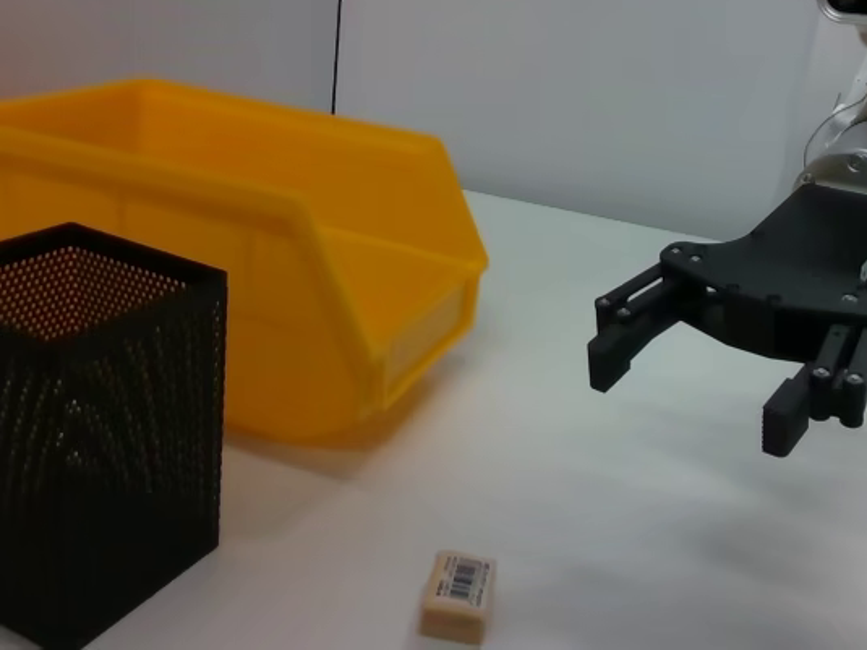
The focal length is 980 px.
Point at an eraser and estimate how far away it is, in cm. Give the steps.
Pixel: (457, 592)
Edges: (425, 592), (491, 603)
Apparent span = sqrt((491 - 425)**2 + (603 - 592)**2) = 67 px
Actual span ~ 2.3 cm
Distance = focal length * actual span / apparent span = 980 * 2.3 / 67 = 33.6 cm
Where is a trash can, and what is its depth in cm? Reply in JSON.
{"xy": [245, 263], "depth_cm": 41.1}
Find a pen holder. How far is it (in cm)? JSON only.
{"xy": [98, 440], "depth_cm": 29.7}
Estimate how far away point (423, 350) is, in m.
0.47
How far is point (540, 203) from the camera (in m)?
0.90
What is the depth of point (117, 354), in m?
0.29
